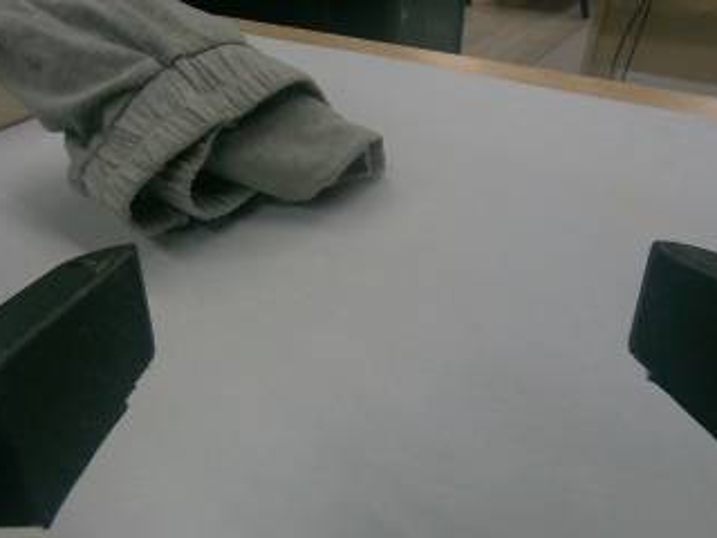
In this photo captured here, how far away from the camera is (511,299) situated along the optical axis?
0.231 meters

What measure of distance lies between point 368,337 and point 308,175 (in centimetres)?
10.2

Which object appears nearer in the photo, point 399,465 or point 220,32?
point 399,465

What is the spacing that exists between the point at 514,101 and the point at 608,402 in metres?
0.290

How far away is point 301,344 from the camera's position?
0.705 ft

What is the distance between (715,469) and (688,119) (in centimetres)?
29.9

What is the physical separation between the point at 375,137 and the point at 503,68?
1.030ft

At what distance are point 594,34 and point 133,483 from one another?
1.625m

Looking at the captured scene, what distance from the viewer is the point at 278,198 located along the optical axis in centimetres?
28.6

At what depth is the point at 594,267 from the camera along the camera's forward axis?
24.4 centimetres

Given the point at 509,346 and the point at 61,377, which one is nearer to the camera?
the point at 61,377

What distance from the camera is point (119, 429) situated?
0.186m

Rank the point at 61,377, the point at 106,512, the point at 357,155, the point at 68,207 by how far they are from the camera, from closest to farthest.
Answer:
the point at 61,377 < the point at 106,512 < the point at 357,155 < the point at 68,207

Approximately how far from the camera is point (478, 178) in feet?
1.029

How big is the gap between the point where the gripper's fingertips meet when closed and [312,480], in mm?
88

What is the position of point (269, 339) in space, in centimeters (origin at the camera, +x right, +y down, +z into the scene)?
(-4.0, 3.2, 21.8)

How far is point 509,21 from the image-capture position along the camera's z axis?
3.035 m

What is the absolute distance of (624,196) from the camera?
29.1cm

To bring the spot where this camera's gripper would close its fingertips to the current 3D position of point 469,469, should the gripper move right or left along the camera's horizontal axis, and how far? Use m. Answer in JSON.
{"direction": "right", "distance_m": 0.030}

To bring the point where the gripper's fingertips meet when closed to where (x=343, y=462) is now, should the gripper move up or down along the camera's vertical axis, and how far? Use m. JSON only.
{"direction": "down", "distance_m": 0.060}

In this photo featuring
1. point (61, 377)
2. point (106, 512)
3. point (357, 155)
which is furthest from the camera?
point (357, 155)

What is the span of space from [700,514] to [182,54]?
0.952 feet

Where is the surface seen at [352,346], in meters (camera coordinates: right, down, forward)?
(-0.002, 0.034, 0.213)

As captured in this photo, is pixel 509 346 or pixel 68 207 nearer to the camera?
pixel 509 346

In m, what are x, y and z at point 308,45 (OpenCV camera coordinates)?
(-0.056, -0.249, 0.542)

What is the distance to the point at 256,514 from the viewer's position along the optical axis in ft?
0.523

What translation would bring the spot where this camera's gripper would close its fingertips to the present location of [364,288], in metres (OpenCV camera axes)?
(-0.005, 0.001, 0.128)
